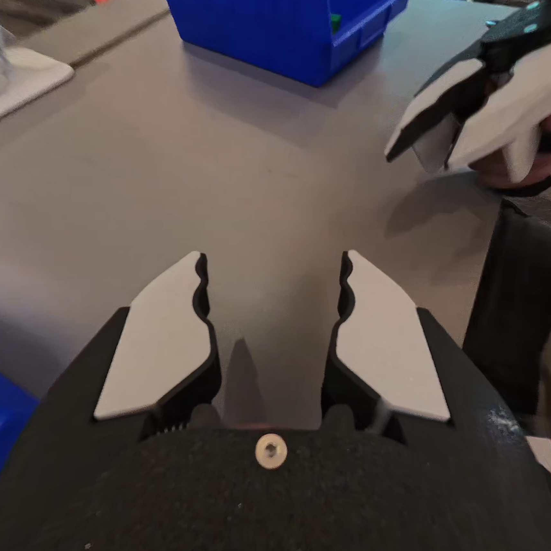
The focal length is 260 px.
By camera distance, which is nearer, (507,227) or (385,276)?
(385,276)

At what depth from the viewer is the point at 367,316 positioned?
0.085 m

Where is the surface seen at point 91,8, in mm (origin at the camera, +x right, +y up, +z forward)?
(-348, 505, 480)

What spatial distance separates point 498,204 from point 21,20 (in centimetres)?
365.0

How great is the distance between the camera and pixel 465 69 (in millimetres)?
176

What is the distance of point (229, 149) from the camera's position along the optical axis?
0.282 metres

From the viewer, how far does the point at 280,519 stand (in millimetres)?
42

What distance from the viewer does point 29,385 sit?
0.585 feet

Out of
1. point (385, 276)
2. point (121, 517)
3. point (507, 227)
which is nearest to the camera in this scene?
point (121, 517)

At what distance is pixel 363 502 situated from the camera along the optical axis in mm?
43

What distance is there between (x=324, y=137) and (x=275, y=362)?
24.4 cm

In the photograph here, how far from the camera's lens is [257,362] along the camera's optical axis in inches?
7.08

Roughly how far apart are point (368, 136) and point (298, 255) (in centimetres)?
17.2

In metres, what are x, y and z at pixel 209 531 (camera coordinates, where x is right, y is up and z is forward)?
(-0.010, -0.039, 0.041)

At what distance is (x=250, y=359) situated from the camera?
0.181 meters

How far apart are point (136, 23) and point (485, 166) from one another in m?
0.590

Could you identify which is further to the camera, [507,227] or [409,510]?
[507,227]
